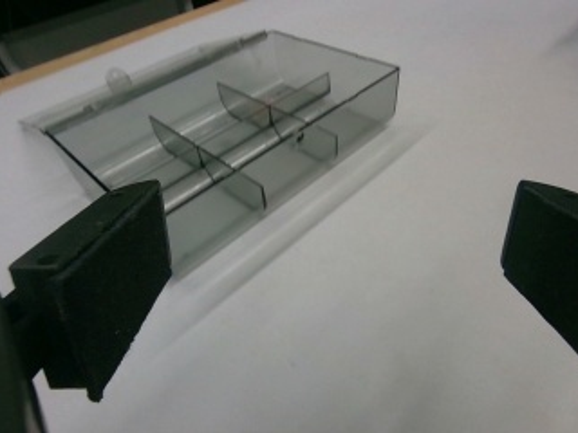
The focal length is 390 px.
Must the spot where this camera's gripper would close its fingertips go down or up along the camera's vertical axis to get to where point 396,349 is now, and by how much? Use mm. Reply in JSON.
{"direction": "down", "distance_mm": 54}

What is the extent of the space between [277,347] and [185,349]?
4.1 cm

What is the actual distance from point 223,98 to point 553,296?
0.273 m

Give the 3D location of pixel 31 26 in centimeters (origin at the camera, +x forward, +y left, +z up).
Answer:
(140.6, 89.7, 66.5)

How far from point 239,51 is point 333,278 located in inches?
7.98

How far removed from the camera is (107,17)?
1.543 m

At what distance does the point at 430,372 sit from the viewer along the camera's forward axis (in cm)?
15.4

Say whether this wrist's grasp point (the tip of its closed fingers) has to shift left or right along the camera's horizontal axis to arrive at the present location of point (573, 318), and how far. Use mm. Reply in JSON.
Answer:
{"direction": "right", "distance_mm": 41}

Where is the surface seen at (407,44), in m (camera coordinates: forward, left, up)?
(0.381, -0.117, 0.171)

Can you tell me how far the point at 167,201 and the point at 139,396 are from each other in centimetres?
11.2

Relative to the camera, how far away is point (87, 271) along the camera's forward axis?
6.7cm

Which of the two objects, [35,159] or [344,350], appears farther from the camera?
[35,159]

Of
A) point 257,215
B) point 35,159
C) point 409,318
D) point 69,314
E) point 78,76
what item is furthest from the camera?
point 78,76

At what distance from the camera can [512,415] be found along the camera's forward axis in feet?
0.455

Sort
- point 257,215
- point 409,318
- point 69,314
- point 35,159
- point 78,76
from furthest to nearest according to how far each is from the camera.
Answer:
point 78,76, point 35,159, point 257,215, point 409,318, point 69,314

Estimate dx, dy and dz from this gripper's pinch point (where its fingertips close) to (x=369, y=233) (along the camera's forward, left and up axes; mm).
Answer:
(100, -28, -7)

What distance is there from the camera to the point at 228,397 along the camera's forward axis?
0.158 meters

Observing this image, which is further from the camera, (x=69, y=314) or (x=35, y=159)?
(x=35, y=159)

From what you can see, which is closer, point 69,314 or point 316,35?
point 69,314

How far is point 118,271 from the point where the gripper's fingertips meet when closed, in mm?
60

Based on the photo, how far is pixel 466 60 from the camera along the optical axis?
34.3 centimetres

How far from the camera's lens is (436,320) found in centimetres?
17.0

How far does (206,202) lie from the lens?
0.606 feet

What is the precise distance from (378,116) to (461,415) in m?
0.182

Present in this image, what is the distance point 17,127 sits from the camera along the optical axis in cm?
34.2

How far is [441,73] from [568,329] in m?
0.305

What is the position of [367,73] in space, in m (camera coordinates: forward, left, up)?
(0.265, -0.054, 0.098)
